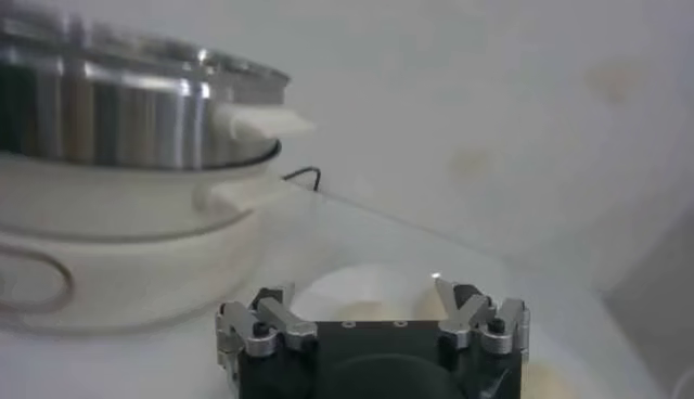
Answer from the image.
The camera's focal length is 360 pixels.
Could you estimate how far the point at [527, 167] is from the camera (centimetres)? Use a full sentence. The point at [527, 167] lies at roughly 57.4 cm from the camera.
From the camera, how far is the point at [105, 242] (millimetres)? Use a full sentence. The point at [105, 242] sits 254 mm from the camera.
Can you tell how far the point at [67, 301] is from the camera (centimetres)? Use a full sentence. From the lens, the point at [67, 301] is about 25.9 cm away.
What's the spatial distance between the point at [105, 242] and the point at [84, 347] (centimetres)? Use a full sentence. In the real scene, the point at [105, 242] and the point at [84, 347] are separated by 9.8 cm, point to point.
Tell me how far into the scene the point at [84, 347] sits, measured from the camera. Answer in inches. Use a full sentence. The point at [84, 347] lies at roughly 11.1 in from the camera.
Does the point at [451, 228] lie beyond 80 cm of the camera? No
